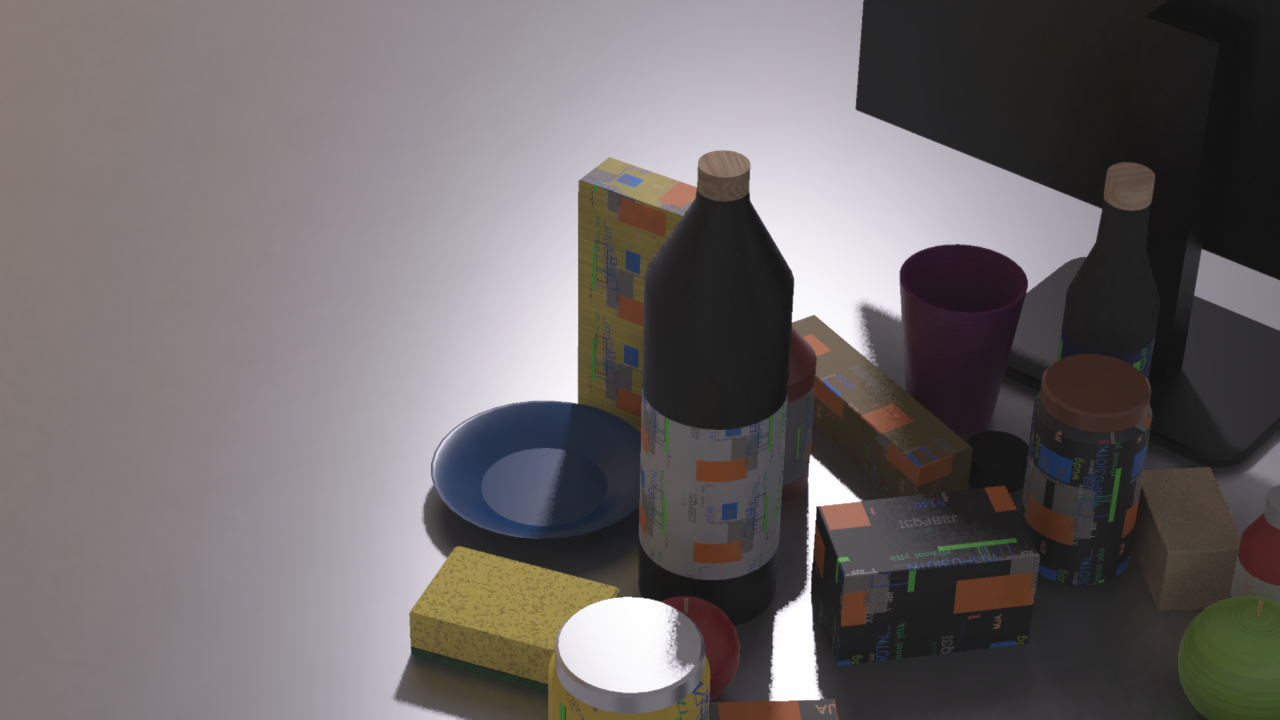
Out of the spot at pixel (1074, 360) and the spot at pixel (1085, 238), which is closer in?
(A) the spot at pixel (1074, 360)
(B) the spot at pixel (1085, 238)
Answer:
A
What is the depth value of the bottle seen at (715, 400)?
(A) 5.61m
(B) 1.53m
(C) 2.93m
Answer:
B
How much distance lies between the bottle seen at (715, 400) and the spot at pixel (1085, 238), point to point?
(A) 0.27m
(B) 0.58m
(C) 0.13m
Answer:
B
